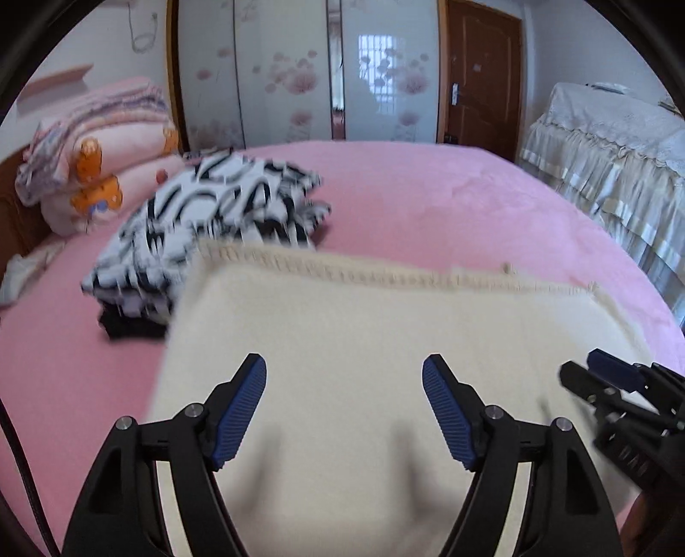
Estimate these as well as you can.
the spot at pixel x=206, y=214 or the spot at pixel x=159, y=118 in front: The spot at pixel x=206, y=214
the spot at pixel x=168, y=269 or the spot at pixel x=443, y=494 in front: The spot at pixel x=443, y=494
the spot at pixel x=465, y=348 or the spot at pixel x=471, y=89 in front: The spot at pixel x=465, y=348
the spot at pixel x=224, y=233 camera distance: 10.1 in
